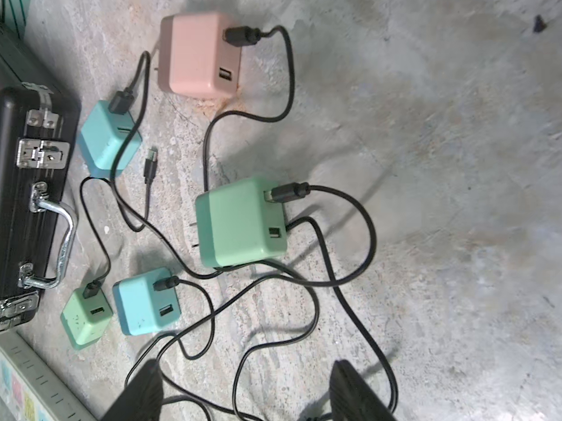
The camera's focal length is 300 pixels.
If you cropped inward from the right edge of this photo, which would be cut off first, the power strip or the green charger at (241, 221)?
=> The green charger
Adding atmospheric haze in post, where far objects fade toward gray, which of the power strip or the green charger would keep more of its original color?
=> The green charger
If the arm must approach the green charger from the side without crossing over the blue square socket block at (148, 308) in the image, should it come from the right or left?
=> Right
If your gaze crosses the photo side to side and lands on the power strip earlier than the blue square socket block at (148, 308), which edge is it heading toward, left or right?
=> Right
